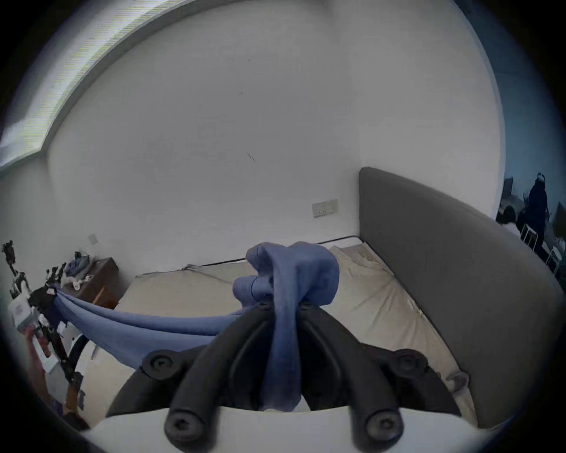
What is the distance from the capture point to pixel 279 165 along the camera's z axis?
91.7cm

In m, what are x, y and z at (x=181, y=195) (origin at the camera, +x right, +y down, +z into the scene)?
(-0.643, -0.196, 0.931)

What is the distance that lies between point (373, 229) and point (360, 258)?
192mm

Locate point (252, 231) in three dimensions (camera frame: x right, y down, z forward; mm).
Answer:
(-200, 33, 1097)

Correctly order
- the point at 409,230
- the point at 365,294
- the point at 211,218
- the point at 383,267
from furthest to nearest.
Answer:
the point at 211,218 > the point at 383,267 > the point at 365,294 > the point at 409,230

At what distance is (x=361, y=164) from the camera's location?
0.938 meters

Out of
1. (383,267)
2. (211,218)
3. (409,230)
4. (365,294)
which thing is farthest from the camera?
(211,218)

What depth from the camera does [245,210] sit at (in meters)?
1.022

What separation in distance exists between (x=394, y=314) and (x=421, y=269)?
0.764 ft

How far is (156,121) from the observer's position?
0.690 m

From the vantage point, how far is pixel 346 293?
2.488 ft

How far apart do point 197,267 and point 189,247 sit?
17.5cm

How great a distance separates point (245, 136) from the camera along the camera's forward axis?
32.35 inches

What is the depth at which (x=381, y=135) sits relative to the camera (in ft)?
2.765

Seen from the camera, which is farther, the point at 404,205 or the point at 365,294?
the point at 365,294

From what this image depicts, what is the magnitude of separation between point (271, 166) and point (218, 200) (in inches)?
15.08

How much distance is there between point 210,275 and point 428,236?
1.241 meters

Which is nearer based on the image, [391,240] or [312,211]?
[391,240]

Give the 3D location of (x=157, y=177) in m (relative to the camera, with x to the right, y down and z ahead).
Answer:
(-0.809, -0.314, 0.854)

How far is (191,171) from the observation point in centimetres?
87.1

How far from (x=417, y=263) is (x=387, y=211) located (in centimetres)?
30.9

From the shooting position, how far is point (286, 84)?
0.697 meters

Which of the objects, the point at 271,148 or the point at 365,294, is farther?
the point at 271,148
